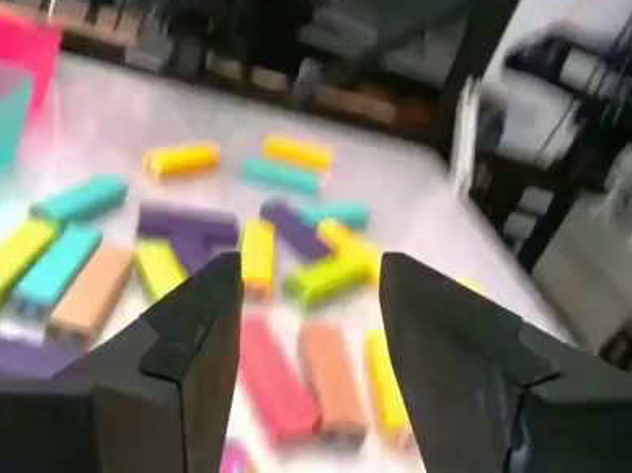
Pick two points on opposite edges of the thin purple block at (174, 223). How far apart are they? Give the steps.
Actual span: about 7.3 cm
Opposite edges: (140, 219), (237, 231)
Span in the image = sqrt((237 - 140)^2 + (231 - 219)^2) = 98 px
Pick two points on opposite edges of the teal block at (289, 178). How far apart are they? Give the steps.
Actual span: about 7.6 cm
Opposite edges: (243, 168), (319, 186)
Span in the image = sqrt((319 - 243)^2 + (186 - 168)^2) = 78 px
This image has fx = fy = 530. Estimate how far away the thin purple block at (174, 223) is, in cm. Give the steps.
Depth = focal length * actual span / span in the image = 530 * 7.3 / 98 = 39.5 cm
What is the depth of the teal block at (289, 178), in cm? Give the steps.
Depth = focal length * actual span / span in the image = 530 * 7.6 / 78 = 51.6 cm
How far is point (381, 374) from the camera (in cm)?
30.7
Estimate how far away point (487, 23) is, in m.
0.670
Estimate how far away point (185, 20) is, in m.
0.689
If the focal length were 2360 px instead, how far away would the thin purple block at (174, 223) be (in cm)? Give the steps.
Depth = focal length * actual span / span in the image = 2360 * 7.3 / 98 = 175.8 cm
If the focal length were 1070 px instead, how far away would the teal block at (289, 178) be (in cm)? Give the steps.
Depth = focal length * actual span / span in the image = 1070 * 7.6 / 78 = 104.3 cm
